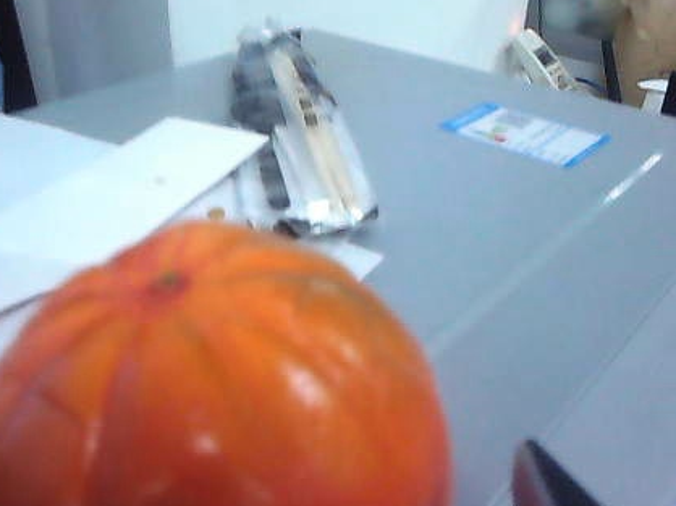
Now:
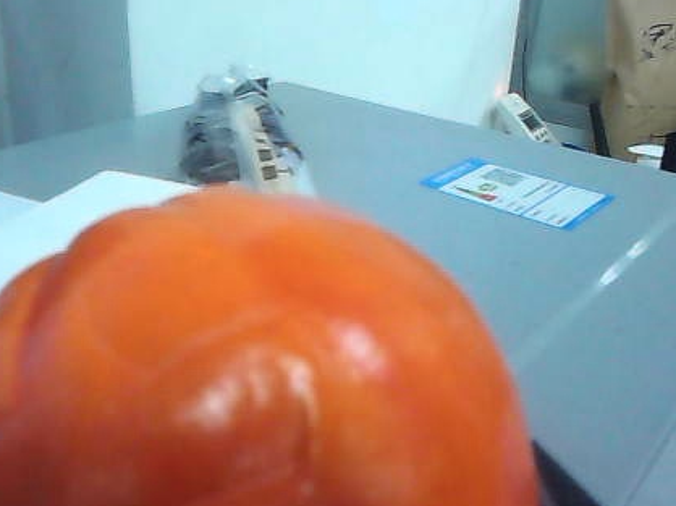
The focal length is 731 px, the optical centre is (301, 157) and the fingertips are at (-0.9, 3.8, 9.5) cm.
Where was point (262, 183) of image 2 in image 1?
[305, 130]
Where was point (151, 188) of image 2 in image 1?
[209, 134]
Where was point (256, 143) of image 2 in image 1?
[296, 92]
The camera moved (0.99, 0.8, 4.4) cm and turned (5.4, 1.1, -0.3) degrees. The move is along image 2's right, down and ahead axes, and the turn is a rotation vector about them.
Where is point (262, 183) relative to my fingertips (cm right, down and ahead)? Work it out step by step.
In image 1: (305, 130)
Lens distortion: small
Corrected for the turn = (305, 130) rotated by (-5.4, -1.1, 0.3) degrees = (291, 199)
Disparity in x = 291 - 262 = 29 px
Pixels from centre = 291 - 301 = -10 px
Depth = (focal length × move right - pixels from centre × move ahead) / disparity = (731 × 0.99 - (-10) × 4.4) / 29 = (723.69 - (-44)) / 29 = 767.69 / 29 = 26.5 cm
Right of the camera = (x - centre x) × depth / focal length = (262 - 301) × 26.5 / 731 = -1.4 cm
Down from the camera = (y - centre y) × depth / focal length = (183 - 157) × 26.5 / 731 = 0.9 cm
Offset = (right, down, depth) - fingertips = (-1.4, 0.9, 26.5) - (-0.9, 3.8, 9.5) = (-0.5, -2.9, 17.0) cm
Would the fingertips close on that exact spot? no
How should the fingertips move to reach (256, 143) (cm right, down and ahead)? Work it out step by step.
In image 1: (296, 92)
Lens distortion: small
Corrected for the turn = (296, 92) rotated by (-5.4, -1.1, 0.3) degrees = (282, 161)
Disparity in x = 282 - 256 = 26 px
Pixels from centre = 282 - 301 = -19 px
Depth = (focal length × move right - pixels from centre × move ahead) / disparity = (731 × 0.99 - (-19) × 4.4) / 26 = (723.69 - (-83.6)) / 26 = 807.29 / 26 = 31.0 cm
Right of the camera = (x - centre x) × depth / focal length = (256 - 301) × 31.0 / 731 = -1.9 cm
Down from the camera = (y - centre y) × depth / focal length = (143 - 157) × 31.0 / 731 = -0.6 cm
Offset = (right, down, depth) - fingertips = (-1.9, -0.6, 31.0) - (-0.9, 3.8, 9.5) = (-1.0, -4.4, 21.5) cm
Would the fingertips close on that exact spot? no
